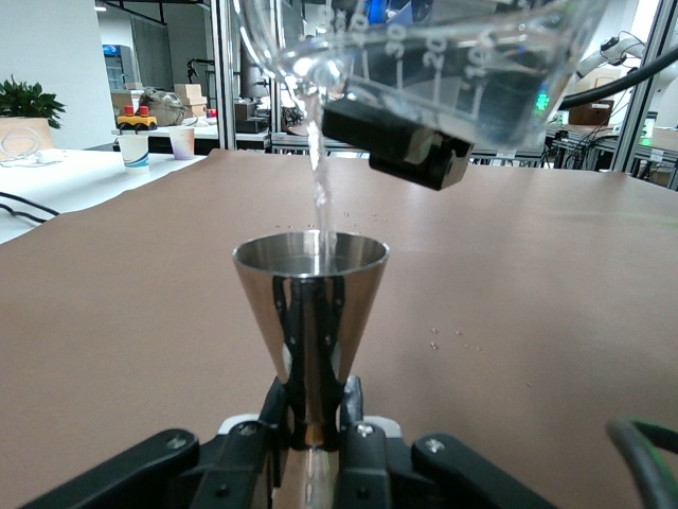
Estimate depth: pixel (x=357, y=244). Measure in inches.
5.2 in.
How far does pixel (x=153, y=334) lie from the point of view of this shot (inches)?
13.3 in.
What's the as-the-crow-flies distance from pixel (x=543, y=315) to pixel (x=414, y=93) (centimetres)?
31.7 cm.
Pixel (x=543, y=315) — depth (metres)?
0.390 m.
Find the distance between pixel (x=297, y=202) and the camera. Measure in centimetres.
75.0 cm.
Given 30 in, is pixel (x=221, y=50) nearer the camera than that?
No.
